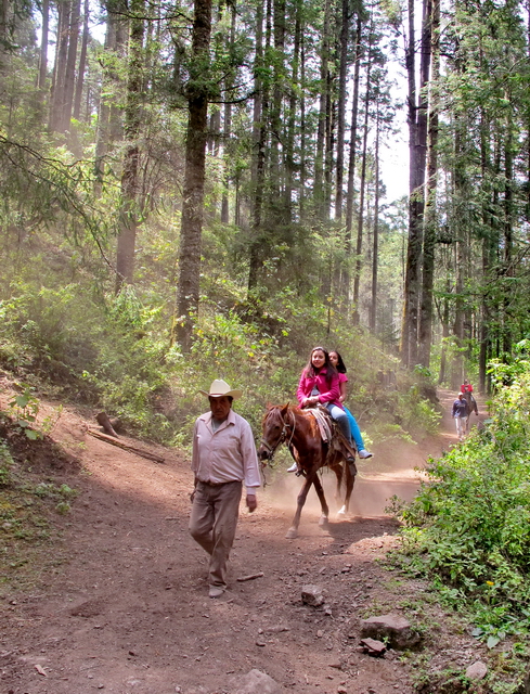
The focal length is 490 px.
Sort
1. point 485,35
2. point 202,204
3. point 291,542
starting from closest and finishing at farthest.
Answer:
point 291,542 → point 202,204 → point 485,35

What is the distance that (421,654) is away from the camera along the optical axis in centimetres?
418

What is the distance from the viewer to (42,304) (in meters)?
11.4

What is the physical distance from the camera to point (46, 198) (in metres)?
6.83

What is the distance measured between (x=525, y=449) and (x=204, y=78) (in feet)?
35.6

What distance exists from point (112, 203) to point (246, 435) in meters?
4.93

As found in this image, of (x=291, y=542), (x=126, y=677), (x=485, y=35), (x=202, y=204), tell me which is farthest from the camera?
(x=485, y=35)

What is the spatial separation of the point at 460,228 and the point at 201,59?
1359 centimetres

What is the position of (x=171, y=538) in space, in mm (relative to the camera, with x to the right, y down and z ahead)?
(-1311, 2690, 6852)

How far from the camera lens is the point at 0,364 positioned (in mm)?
9469

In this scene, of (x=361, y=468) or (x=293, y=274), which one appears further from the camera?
(x=293, y=274)

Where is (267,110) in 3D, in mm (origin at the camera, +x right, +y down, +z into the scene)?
(81, -8803, 18109)

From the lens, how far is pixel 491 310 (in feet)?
54.5

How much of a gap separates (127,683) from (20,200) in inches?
241

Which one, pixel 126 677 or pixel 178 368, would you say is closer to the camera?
pixel 126 677

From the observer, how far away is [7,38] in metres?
8.53

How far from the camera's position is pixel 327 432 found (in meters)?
8.25

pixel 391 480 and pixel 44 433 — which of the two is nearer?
pixel 44 433

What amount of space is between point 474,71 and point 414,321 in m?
10.3

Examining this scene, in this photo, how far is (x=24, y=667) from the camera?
357 centimetres

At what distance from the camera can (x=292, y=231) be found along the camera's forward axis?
58.1ft

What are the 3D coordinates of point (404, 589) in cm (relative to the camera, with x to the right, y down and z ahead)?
(144, 250, 502)

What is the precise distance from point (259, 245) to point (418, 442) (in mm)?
9029
